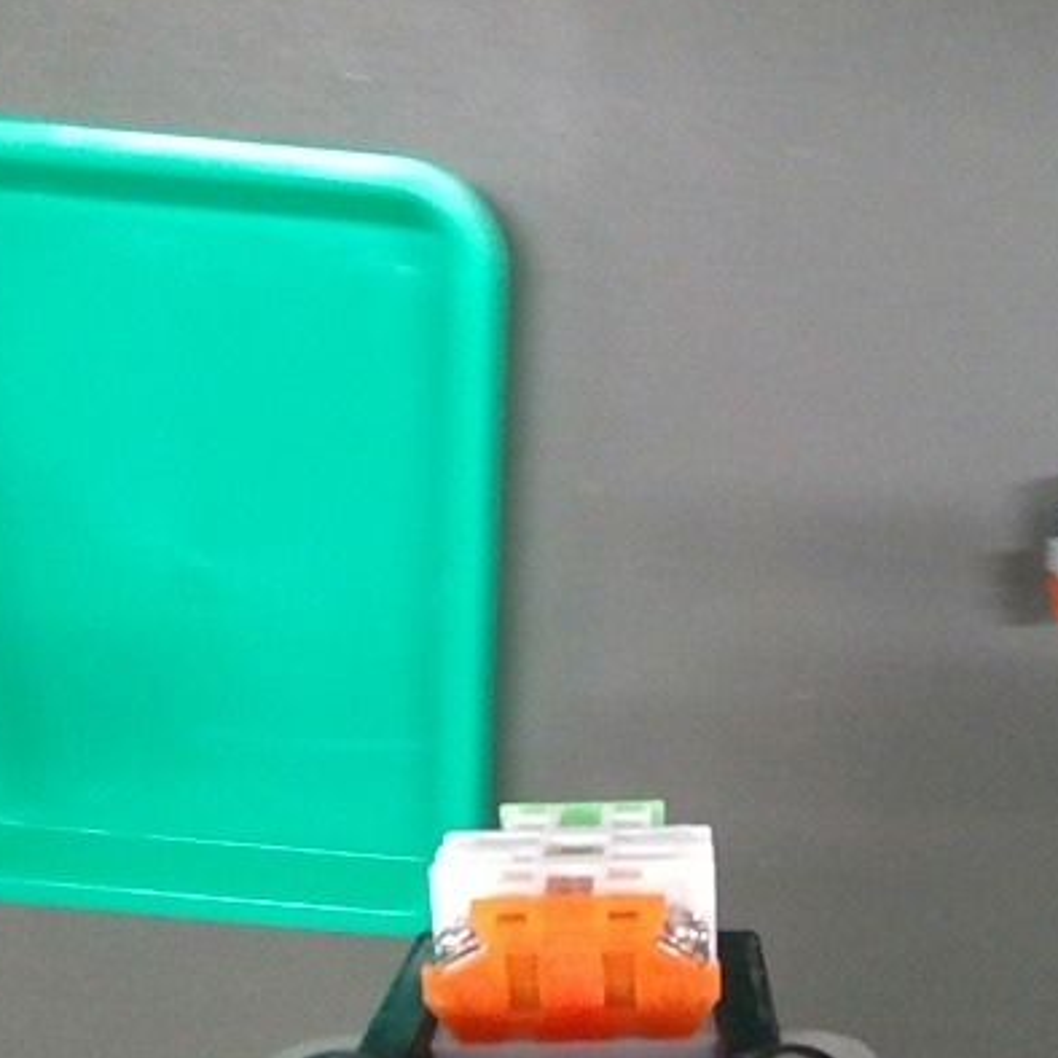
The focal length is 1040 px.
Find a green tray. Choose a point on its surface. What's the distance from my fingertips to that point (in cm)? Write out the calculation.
Where the fingertips would meet: at (589, 1035), depth ~ 16.4 cm
Green tray: at (154, 390), depth ~ 42.4 cm
Ahead = object depth - fingertip depth = 42.4 - 16.4 = 26.0 cm
Right of the fingertips ~ -19.5 cm
Down from the fingertips ~ -16.5 cm
Total distance = sqrt(ahead**2 + right**2 + down**2) = sqrt(26.0**2 + (-19.5)**2 + (-16.5)**2) = 36.4 cm
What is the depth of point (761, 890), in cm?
50.3
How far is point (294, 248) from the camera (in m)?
0.404
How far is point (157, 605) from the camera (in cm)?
45.6
